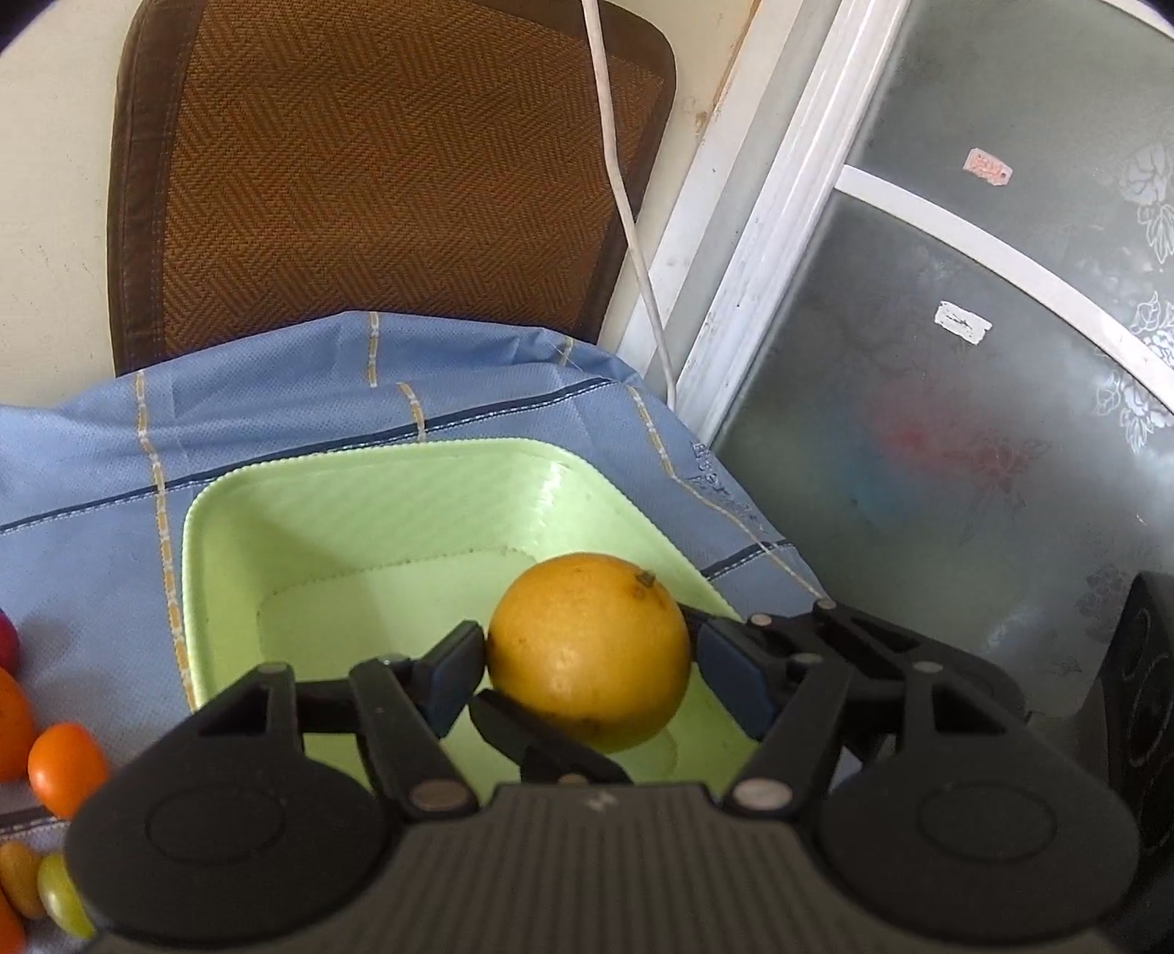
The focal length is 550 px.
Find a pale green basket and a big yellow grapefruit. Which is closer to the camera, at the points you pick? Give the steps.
Pale green basket: at (320, 564), depth ~ 20.2 cm
Big yellow grapefruit: at (588, 641), depth ~ 13.5 cm
Compare the depths: 13.5 < 20.2
Answer: big yellow grapefruit
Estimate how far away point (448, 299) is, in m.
0.349
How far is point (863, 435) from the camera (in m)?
0.378
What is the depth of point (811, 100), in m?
0.324
